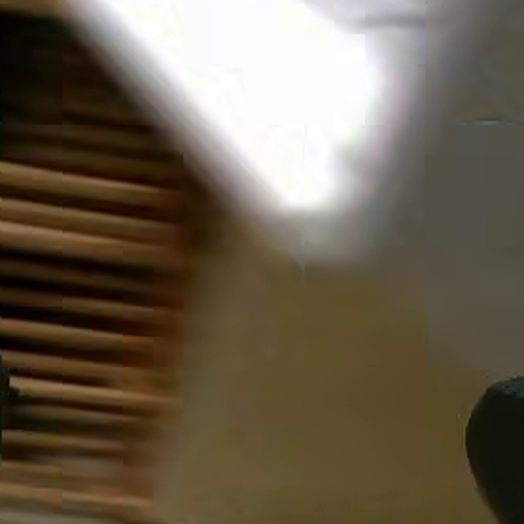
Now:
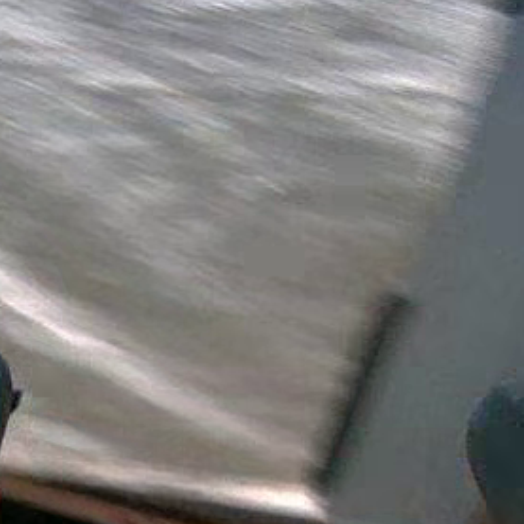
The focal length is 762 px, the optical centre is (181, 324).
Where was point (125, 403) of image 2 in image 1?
out of view
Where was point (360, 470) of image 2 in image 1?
out of view
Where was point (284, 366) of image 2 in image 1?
out of view
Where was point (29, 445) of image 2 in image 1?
out of view
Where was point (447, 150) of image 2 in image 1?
out of view
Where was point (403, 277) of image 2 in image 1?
out of view
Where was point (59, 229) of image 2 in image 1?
out of view
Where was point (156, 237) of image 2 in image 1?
out of view
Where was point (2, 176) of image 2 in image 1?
out of view
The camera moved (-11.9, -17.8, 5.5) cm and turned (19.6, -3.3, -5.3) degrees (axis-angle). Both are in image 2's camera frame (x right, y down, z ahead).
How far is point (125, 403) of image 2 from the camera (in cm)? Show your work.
Same point in image 1: out of view, so can't triangulate
Estimated depth ≈ 38.8 cm
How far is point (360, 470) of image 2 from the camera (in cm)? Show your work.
Same point in image 1: out of view, so can't triangulate
Estimated depth ≈ 41.0 cm
